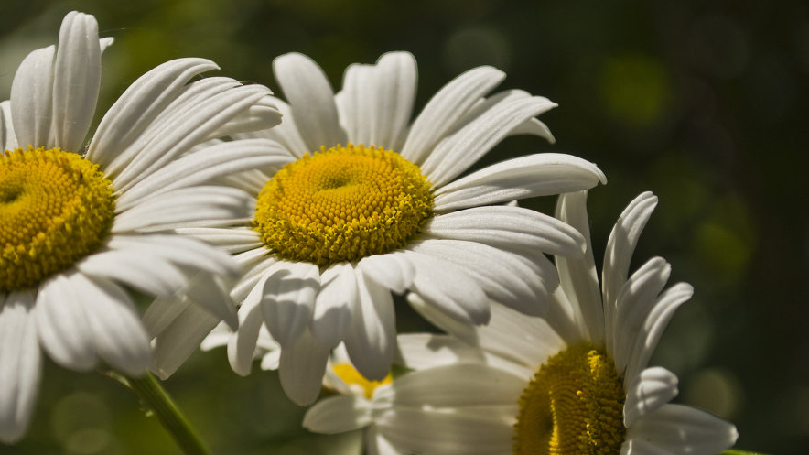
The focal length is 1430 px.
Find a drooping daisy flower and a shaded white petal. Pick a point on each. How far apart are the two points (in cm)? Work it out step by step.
Drooping daisy flower: pixel (19, 237), depth ≈ 13.2 cm
Shaded white petal: pixel (520, 181), depth ≈ 13.5 cm
Offset in the image plane ≈ 4.7 cm
Depth offset = 13.5 - 13.2 = 0.3 cm
Straight-line distance = √(offset in the image plane² + depth offset²) = √(4.7² + 0.3²) = 4.7 cm
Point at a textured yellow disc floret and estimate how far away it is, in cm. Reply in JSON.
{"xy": [22, 220], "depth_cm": 13.3}
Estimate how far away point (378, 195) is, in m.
0.140
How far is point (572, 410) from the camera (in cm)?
13.6
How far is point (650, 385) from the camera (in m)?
0.122
